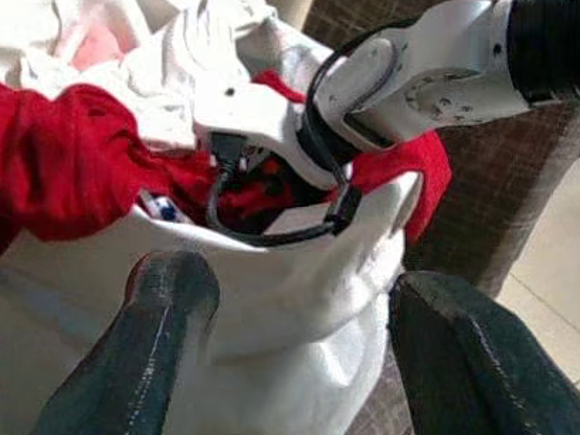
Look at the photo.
Along the viewing direction, how far away is the spot at pixel <453, 37>? Reply in plain English.
Roughly 0.291 m from the viewpoint.
Measure the straight-line distance from the spot at pixel <221, 136> to the bag at <255, 313>. Reply in plain English.
roughly 0.121 m
closer one? the spot at pixel <111, 85> / the spot at pixel <411, 101>
Reply in plain English.
Looks like the spot at pixel <411, 101>.
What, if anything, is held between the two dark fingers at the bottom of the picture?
Nothing clearly held; the white container is behind them
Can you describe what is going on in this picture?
A white and black robot arm reaches into a large white container or bag filled with red and white fabric. Two dark gripper fingers show at the bottom of the view, on either side of the container's front. A dark brown textured surface and some pale floor tiles are visible on the right.
Could you estimate how far the bag at <255, 313> is from the camera? Reply in plain English.
It's 0.349 m away.
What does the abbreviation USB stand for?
Universal Serial Bus
